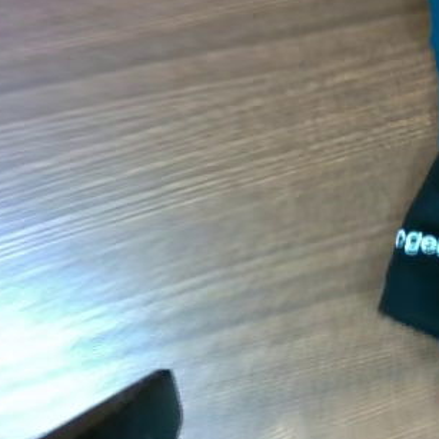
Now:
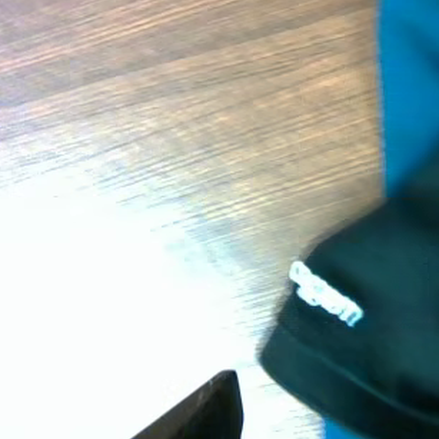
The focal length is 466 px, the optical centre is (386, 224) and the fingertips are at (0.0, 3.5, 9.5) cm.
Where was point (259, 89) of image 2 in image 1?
[289, 80]
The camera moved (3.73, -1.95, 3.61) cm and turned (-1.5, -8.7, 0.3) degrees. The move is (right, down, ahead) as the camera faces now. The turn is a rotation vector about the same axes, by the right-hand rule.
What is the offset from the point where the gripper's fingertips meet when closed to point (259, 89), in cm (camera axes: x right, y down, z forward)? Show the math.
Same point in image 1: (289, 80)
Lens distortion: small
With the camera's turn undone = (289, 80) rotated by (1.5, 8.7, -0.3) degrees = (360, 70)
Disparity in x = 360 − 259 = 101 px
Pixels from centre = 360 − 386 = -26 px
Depth = (focal length × move right − pixels from centre × move ahead) / disparity = (466 × 3.73 − (-26) × 3.61) / 101 = (1738.18 − (-93.86)) / 101 = 1832.04 / 101 = 18.1 cm
Right of the camera = (x − centre x) × depth / focal length = (259 − 386) × 18.1 / 466 = -4.9 cm
Down from the camera = (y − centre y) × depth / focal length = (89 − 224) × 18.1 / 466 = -5.2 cm
From the fingertips = (right, down, depth) − fingertips = (-4.9, -5.2, 18.1) − (0.0, 3.5, 9.5) = (-4.9, -8.7, 8.6) cm
Would closing now pinch that exact spot? no
